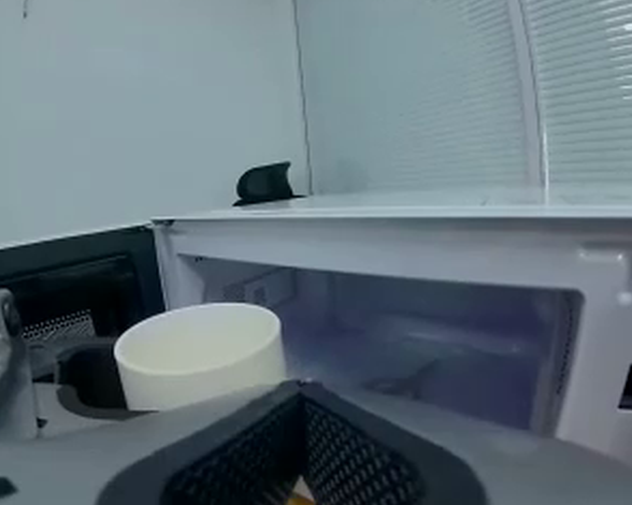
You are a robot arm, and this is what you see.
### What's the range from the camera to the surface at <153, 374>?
12.5 cm

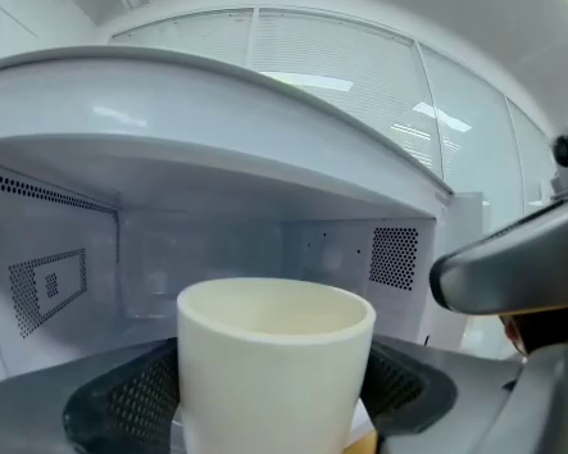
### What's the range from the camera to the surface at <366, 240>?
21.1 cm

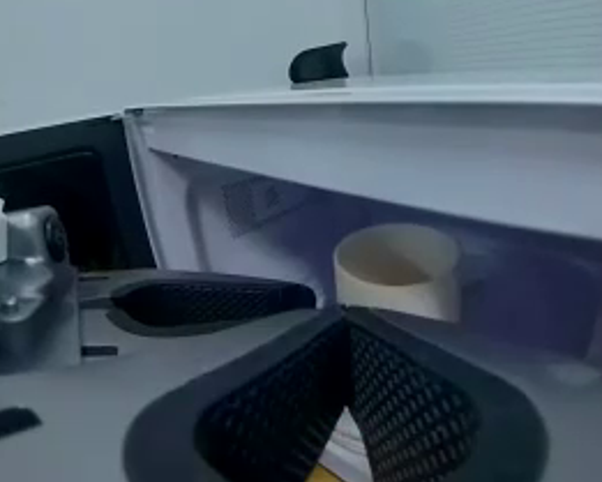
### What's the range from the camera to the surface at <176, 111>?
19.3 cm

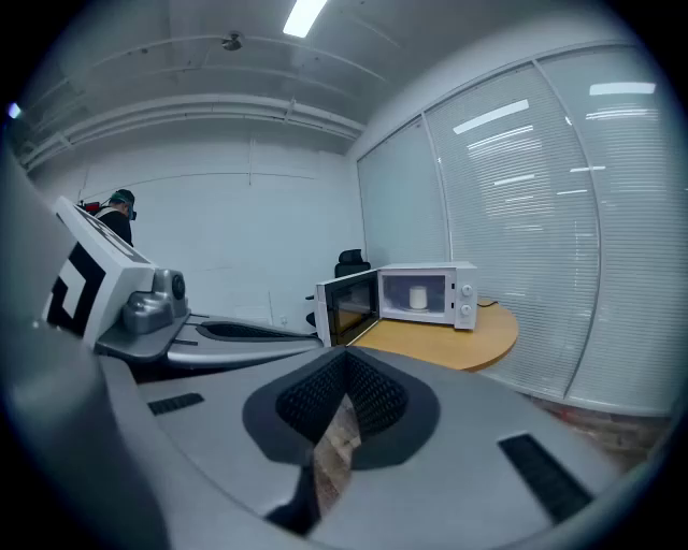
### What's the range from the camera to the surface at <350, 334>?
59.1 cm

